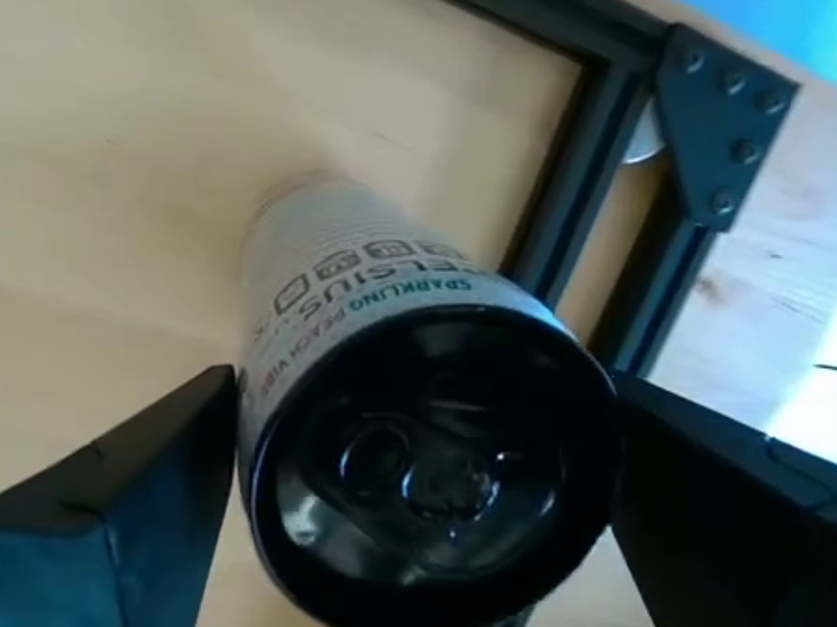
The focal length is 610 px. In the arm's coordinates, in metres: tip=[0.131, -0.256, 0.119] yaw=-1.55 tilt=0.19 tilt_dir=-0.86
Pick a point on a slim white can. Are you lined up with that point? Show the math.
Slim white can: pixel (391, 306)
Going straight down, the gripper lands at: (401, 398)
Gap right in the picture ≈ -0.008 m
Gap up in the picture ≈ 0.023 m
Picture right, in the arm's axes = (cos(yaw), sin(yaw)) = (cos(-1.55), sin(-1.55)) = (0.021, -1.000)
Picture up, in the arm's axes = (-sin(yaw), cos(yaw)) = (1.000, 0.021)
Move = gap right × picture right + gap up × picture up = -0.008 × (0.021, -1.000) + 0.023 × (1.000, 0.021) = (0.023, 0.008) m
Goal = tip + move = (0.131, -0.256) + (0.023, 0.008) = (0.154, -0.248) m
Distance to move = √(0.023² + 0.008²) = 0.024 m
Lined up (within 0.02 m)? 0.024 ≥ 0.02, so no
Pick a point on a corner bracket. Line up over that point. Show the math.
Corner bracket: pixel (717, 99)
Going straight down, the gripper lands at: (401, 398)
Gap right in the picture ≈ 0.139 m
Gap up in the picture ≈ 0.062 m
Picture right, in the arm's axes = (cos(yaw), sin(yaw)) = (cos(-1.55), sin(-1.55)) = (0.021, -1.000)
Picture up, in the arm's axes = (-sin(yaw), cos(yaw)) = (1.000, 0.021)
Move = gap right × picture right + gap up × picture up = 0.139 × (0.021, -1.000) + 0.062 × (1.000, 0.021) = (0.065, -0.138) m
Goal = tip + move = (0.131, -0.256) + (0.065, -0.138) = (0.196, -0.394) m
Distance to move = √(0.065² + (-0.138)²) = 0.153 m
Lined up to begin with (within 0.02 m)? 0.153 ≥ 0.02, so no
